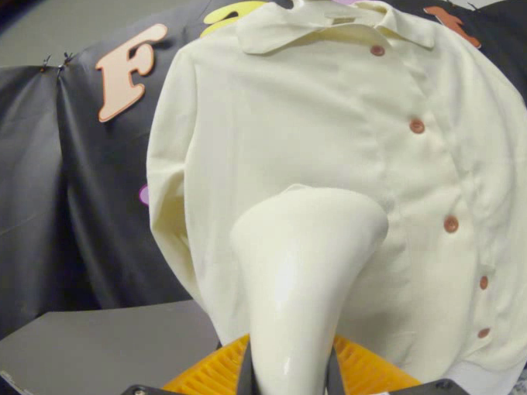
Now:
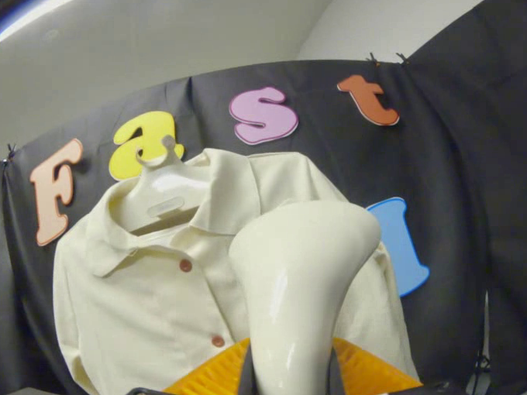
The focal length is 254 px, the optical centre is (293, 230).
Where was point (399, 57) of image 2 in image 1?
[471, 6]
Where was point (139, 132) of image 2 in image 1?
[233, 14]
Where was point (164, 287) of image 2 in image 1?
[352, 64]
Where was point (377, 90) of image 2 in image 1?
[459, 21]
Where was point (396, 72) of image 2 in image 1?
[470, 16]
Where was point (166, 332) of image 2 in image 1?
[348, 103]
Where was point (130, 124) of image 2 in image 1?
[222, 10]
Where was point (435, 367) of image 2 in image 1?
hidden
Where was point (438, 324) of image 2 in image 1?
hidden
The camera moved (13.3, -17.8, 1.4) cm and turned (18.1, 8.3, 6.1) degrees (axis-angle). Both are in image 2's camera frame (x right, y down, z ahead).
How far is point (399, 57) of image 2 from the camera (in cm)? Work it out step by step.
Match in image 1: (471, 6)
Lens distortion: too large to triangulate
Depth by eye ≈ 87.7 cm
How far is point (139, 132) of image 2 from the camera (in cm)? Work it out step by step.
Match in image 1: (233, 14)
Lens distortion: too large to triangulate
Depth by eye ≈ 57.1 cm
